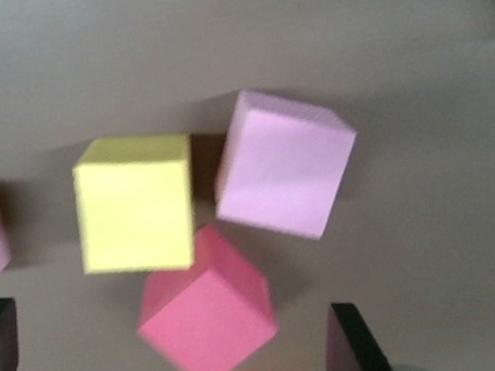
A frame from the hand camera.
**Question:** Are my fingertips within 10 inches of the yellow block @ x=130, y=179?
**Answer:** Yes

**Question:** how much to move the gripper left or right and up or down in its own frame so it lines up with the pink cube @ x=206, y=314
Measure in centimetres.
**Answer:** 1.0 centimetres to the right / 5.9 centimetres down

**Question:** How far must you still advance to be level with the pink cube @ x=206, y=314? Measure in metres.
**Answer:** 0.142 metres

